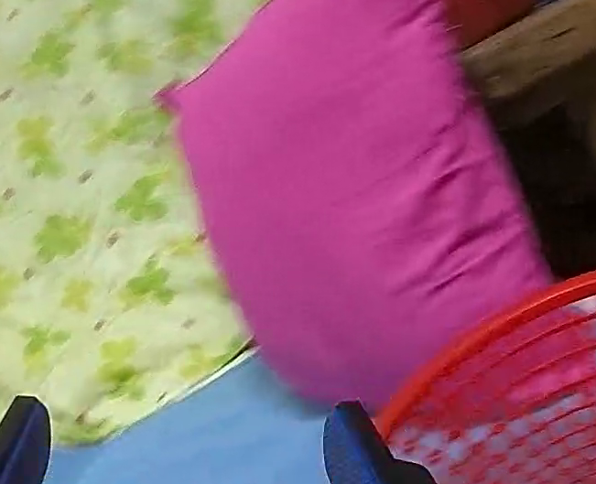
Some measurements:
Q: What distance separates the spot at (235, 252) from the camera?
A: 52.6cm
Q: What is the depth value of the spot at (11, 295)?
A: 106.7cm
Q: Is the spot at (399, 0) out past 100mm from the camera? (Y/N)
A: Y
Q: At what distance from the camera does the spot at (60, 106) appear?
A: 107.9cm
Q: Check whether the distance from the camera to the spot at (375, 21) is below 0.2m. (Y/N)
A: N
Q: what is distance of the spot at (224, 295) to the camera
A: 101.9cm
